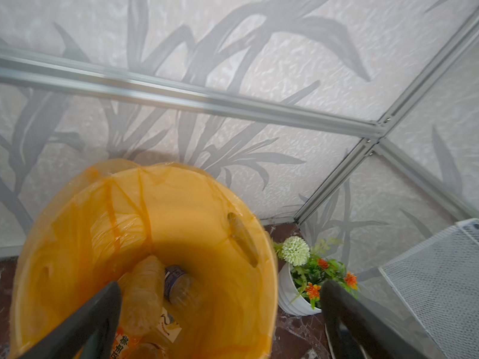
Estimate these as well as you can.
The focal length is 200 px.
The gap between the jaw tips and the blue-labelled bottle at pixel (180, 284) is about 360 mm.
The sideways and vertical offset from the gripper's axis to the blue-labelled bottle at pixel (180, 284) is 79 mm left and 276 mm down.
